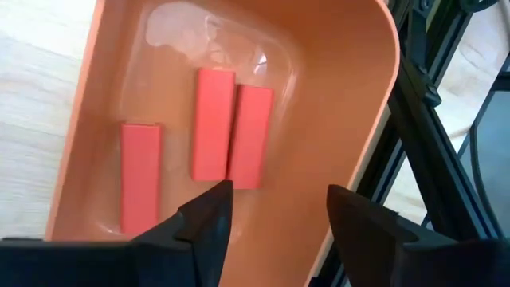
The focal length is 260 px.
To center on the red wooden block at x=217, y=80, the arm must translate left.
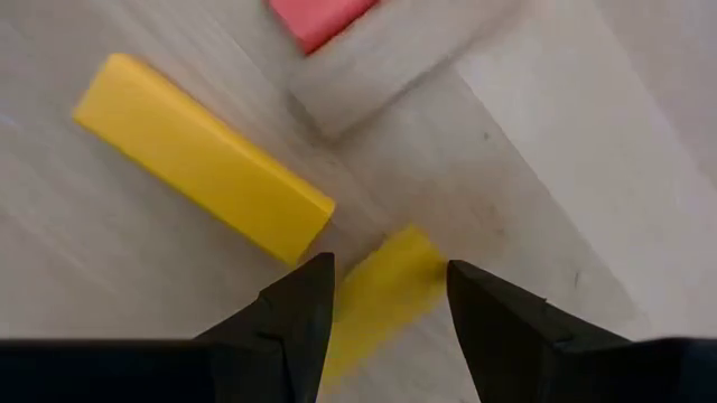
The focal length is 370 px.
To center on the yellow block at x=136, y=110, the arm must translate left.
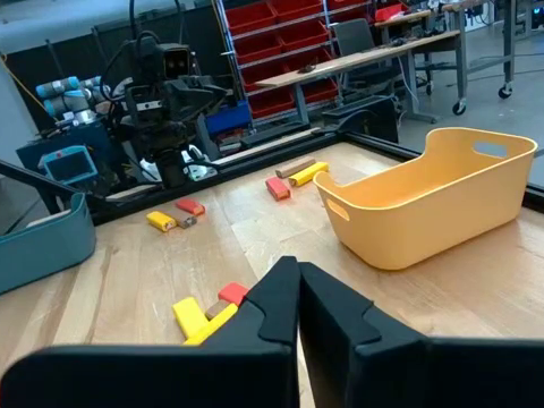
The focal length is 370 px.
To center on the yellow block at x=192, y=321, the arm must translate left.
